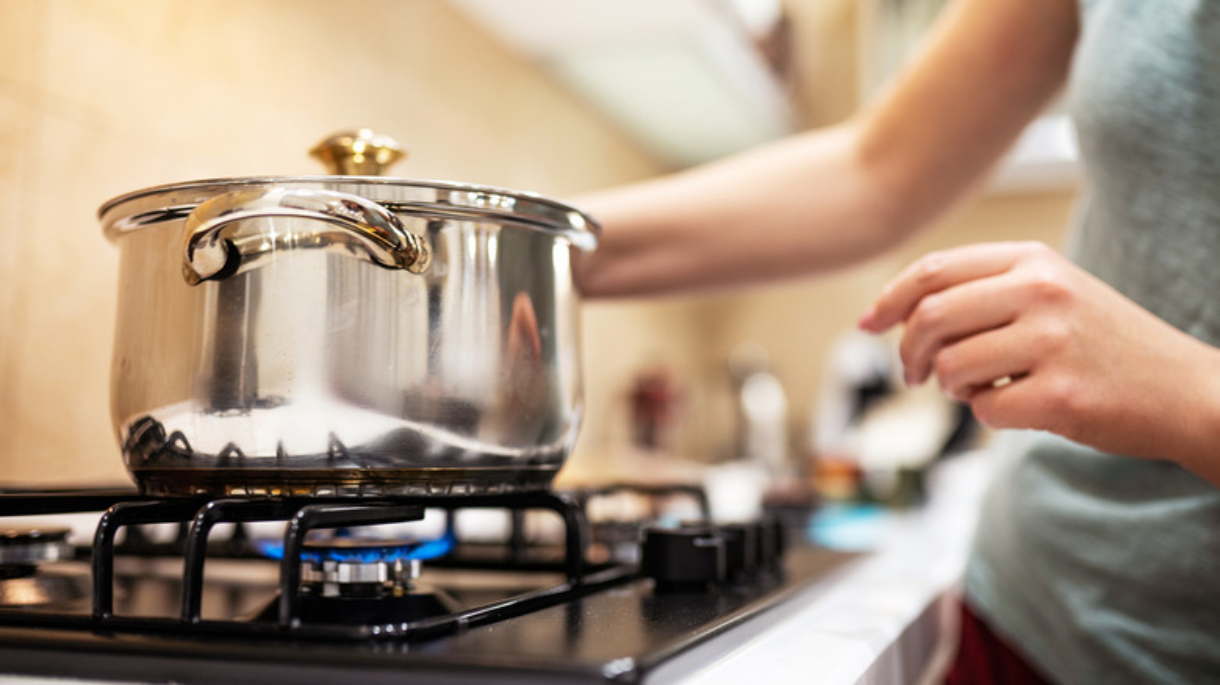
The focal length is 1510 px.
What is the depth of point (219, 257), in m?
0.629
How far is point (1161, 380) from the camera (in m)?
0.686
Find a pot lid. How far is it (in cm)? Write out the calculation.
Position in the image: (362, 185)
Opposite edges: (104, 204), (596, 222)
Apparent span = √((596 - 104)² + (222 - 204)²) = 492 px
Actual span ≈ 21.7 cm
Distance = focal length · actual span / apparent span = 1510 · 21.7 / 492 = 66.6 cm
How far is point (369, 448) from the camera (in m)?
0.630
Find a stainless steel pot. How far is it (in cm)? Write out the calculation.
Position in the image: (344, 333)
Opposite edges: (119, 333), (574, 333)
Apparent span = 574 - 119 = 455 px
Actual span ≈ 19.3 cm
Distance = focal length · actual span / apparent span = 1510 · 19.3 / 455 = 64.1 cm
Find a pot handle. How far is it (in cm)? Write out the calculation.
Position in the image: (294, 204)
Opposite edges: (185, 232), (423, 238)
Apparent span = √((423 - 185)² + (238 - 232)²) = 238 px
Actual span ≈ 9.8 cm
Distance = focal length · actual span / apparent span = 1510 · 9.8 / 238 = 62.2 cm
